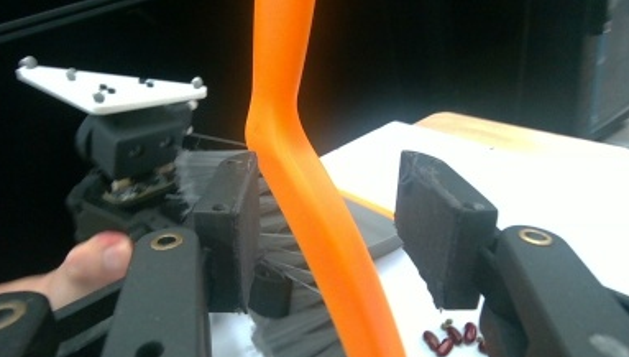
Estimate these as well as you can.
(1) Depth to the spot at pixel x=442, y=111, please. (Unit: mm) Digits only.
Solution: 1495
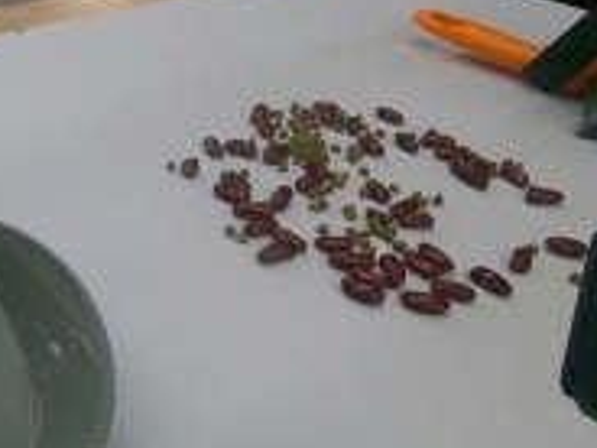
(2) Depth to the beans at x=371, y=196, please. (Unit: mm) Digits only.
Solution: 328
